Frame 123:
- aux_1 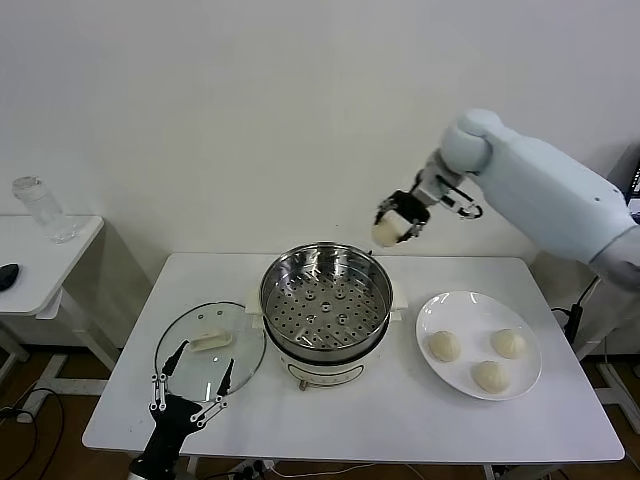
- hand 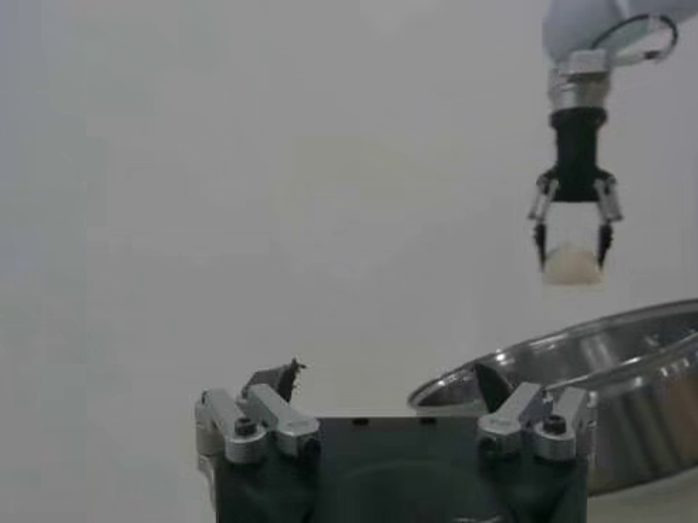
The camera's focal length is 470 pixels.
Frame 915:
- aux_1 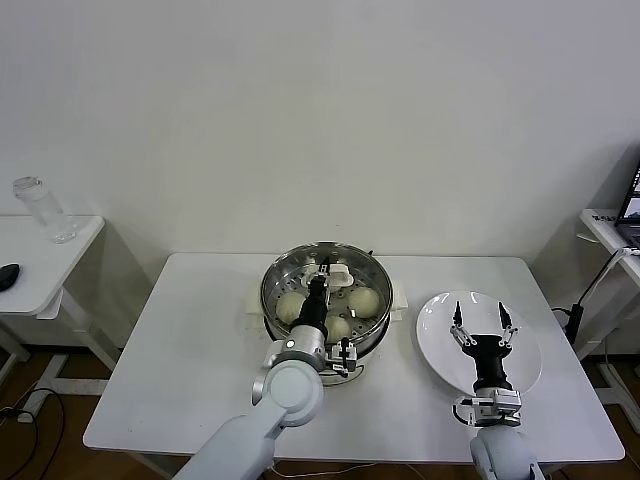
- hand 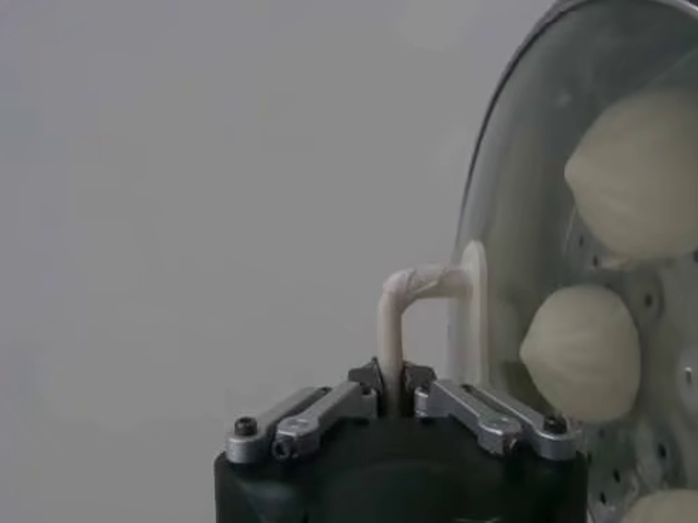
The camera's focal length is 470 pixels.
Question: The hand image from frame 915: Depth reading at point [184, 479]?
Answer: Roughly 19.2 inches from the viewpoint.

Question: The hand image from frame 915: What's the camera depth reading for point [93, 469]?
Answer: Depth: 19.0 inches.

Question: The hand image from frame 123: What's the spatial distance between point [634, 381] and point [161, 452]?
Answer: About 23.9 inches.

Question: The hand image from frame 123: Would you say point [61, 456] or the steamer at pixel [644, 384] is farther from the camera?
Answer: Point [61, 456], I'd say.

